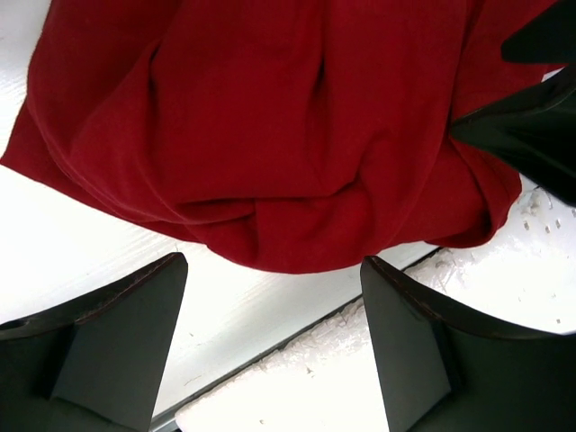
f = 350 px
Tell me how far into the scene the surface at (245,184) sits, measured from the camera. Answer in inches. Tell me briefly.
The estimated depth of the surface at (245,184) from the camera is 7.3 in.

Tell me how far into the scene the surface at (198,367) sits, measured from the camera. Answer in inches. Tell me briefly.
The estimated depth of the surface at (198,367) from the camera is 10.3 in.

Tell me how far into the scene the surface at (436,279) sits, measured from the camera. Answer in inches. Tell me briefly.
The estimated depth of the surface at (436,279) from the camera is 11.1 in.

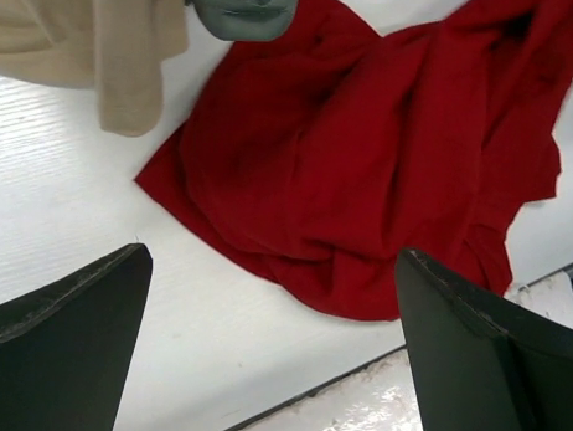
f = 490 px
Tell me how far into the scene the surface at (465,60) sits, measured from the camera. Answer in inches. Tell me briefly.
The estimated depth of the surface at (465,60) from the camera is 16.2 in.

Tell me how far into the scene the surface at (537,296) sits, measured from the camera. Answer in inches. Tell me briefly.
The estimated depth of the surface at (537,296) from the camera is 19.7 in.

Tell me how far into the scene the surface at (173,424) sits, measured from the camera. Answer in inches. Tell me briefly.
The estimated depth of the surface at (173,424) from the camera is 14.5 in.

